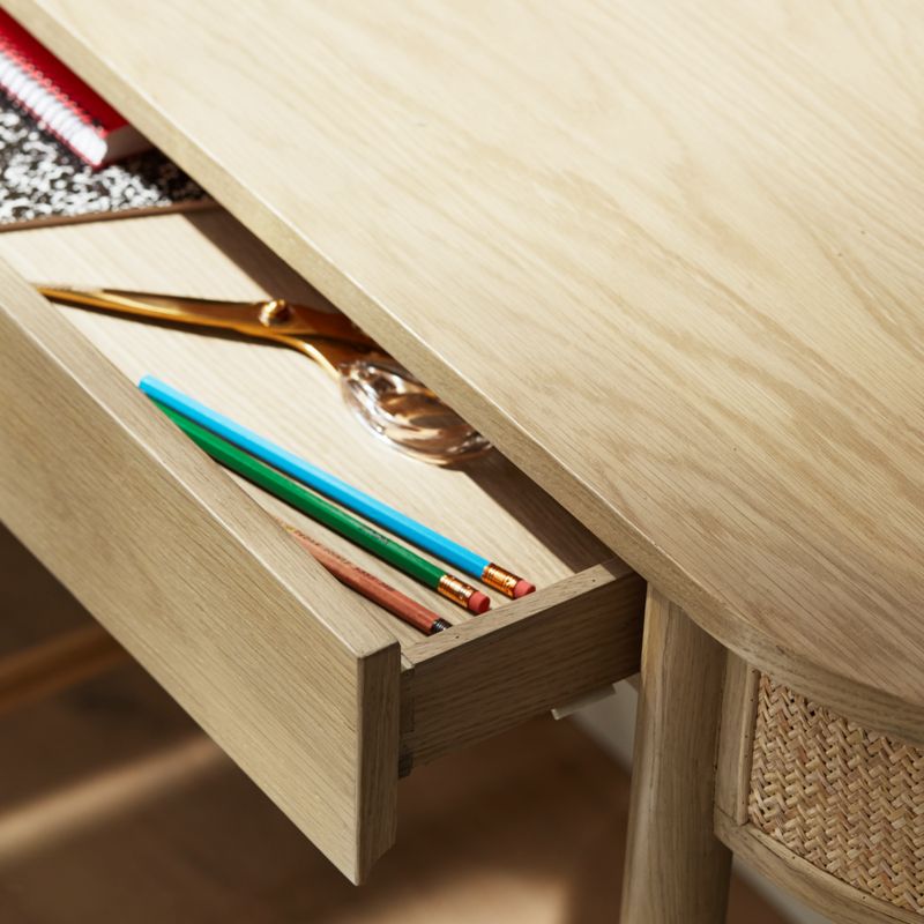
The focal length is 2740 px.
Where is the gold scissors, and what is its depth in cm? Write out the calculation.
Pixel: (327, 348)
Opposite edges: (39, 285), (490, 445)
Size in pixels = √((490 - 39)² + (445 - 285)²) = 479 px
Physical size ≈ 19.8 cm
Depth = focal length · physical size / size in pixels = 2740 · 19.8 / 479 = 113.3 cm
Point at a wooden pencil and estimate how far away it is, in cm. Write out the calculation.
Pixel: (332, 516)
Opposite edges: (151, 399), (486, 609)
Size in pixels = √((486 - 151)² + (609 - 399)²) = 395 px
Physical size ≈ 15.1 cm
Depth = focal length · physical size / size in pixels = 2740 · 15.1 / 395 = 104.7 cm
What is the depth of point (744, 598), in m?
0.909
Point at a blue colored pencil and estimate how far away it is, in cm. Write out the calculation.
Pixel: (336, 490)
Opposite edges: (139, 382), (530, 590)
Size in pixels = √((530 - 139)² + (590 - 382)²) = 443 px
Physical size ≈ 17.1 cm
Depth = focal length · physical size / size in pixels = 2740 · 17.1 / 443 = 105.8 cm
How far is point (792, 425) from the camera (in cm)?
97.3
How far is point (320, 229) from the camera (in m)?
1.070
